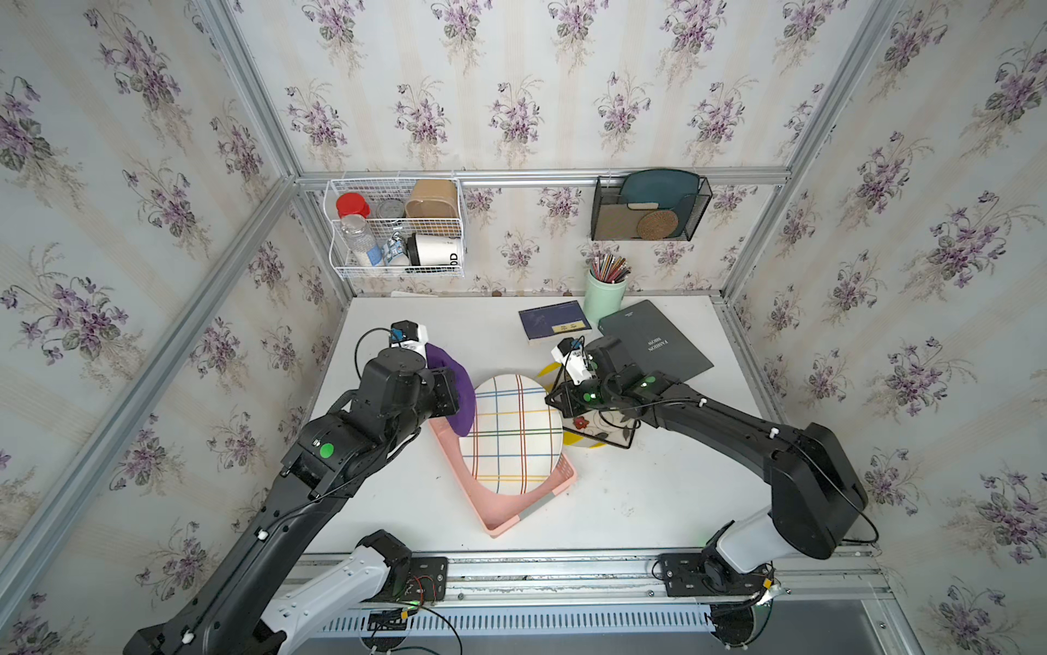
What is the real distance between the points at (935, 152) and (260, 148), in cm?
127.5
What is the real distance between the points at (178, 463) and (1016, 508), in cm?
127.3
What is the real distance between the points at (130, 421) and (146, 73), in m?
0.52
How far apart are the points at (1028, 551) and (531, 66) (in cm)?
111.5
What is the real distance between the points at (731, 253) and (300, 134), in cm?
116.5
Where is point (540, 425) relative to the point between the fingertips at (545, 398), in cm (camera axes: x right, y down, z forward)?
-1.0, 5.8, 0.7
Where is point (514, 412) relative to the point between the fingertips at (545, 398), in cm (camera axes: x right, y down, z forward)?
-6.5, 3.4, 2.9
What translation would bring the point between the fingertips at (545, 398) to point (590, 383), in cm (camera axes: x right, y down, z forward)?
8.0, -4.5, -9.9
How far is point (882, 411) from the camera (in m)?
0.76
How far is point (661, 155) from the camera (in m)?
0.96
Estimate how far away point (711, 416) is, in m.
0.54
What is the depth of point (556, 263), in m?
1.18
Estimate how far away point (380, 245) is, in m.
0.95
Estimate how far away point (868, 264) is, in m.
0.79
